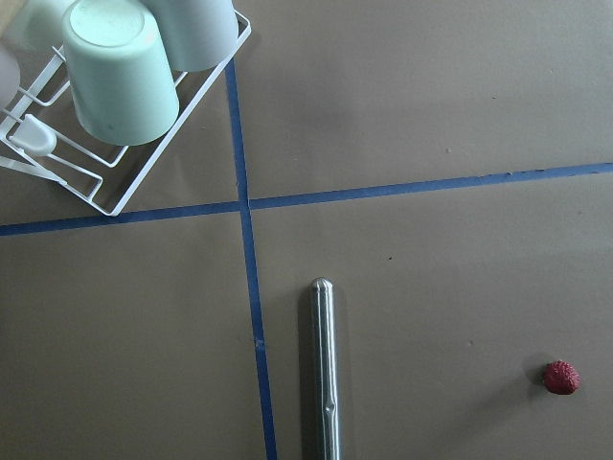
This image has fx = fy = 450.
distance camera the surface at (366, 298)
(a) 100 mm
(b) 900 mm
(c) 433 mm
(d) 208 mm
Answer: c
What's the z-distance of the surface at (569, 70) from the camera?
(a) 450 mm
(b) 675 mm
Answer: a
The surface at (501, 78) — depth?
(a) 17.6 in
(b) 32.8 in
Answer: a
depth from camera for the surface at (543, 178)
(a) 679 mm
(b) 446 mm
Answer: b
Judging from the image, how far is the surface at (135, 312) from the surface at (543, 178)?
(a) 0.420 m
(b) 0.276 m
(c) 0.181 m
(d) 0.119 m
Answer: a
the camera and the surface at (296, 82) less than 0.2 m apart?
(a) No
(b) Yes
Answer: a
